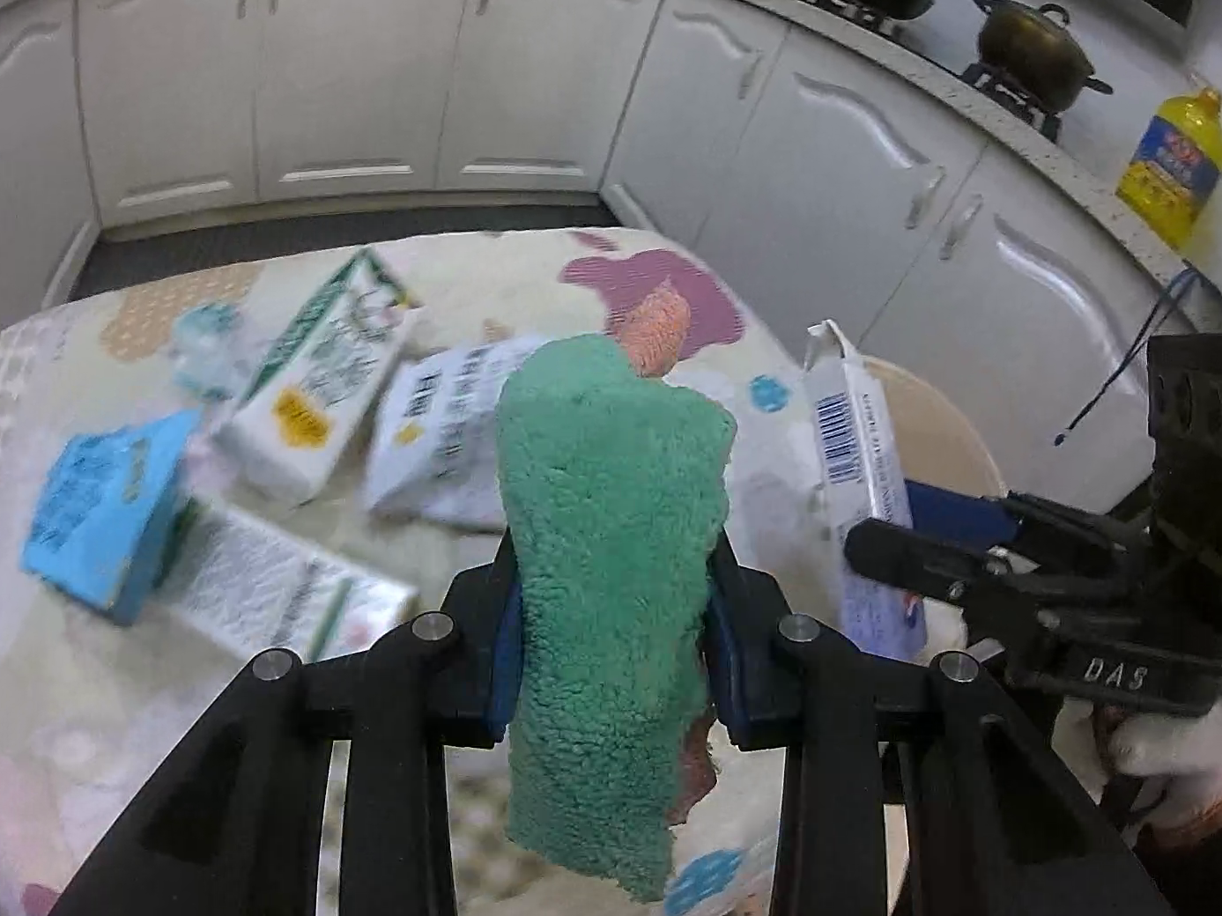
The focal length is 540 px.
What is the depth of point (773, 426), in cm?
32.4
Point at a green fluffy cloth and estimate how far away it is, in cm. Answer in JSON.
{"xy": [613, 528], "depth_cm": 9.2}
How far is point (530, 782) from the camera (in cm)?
8.3
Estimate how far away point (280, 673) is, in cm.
6.4
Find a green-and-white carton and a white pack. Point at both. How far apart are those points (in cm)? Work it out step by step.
Green-and-white carton: at (322, 387), depth ≈ 20.2 cm
White pack: at (446, 431), depth ≈ 21.4 cm
Offset in the image plane ≈ 5.5 cm
Depth offset = 21.4 - 20.2 = 1.2 cm
Distance = √(offset in the image plane² + depth offset²) = √(5.5² + 1.2²) = 5.6 cm
